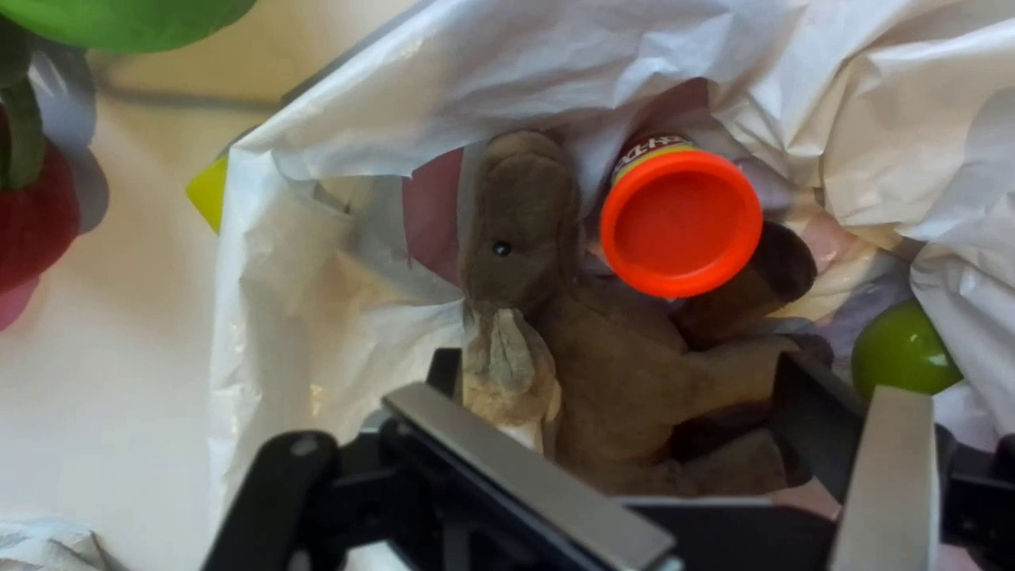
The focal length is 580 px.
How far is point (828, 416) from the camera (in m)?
0.14
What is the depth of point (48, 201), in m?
0.22
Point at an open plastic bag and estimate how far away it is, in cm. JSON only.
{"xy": [270, 318], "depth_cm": 18.8}
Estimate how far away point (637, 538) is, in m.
0.07
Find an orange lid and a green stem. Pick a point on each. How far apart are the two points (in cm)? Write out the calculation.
Orange lid: at (680, 224), depth ≈ 19.0 cm
Green stem: at (24, 139), depth ≈ 20.3 cm
Offset in the image plane ≈ 22.7 cm
Depth offset = 20.3 − 19.0 = 1.3 cm
Straight-line distance = √(offset in the image plane² + depth offset²) = √(22.7² + 1.3²) = 22.7 cm
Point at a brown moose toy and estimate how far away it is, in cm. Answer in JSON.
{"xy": [618, 365], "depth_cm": 22.5}
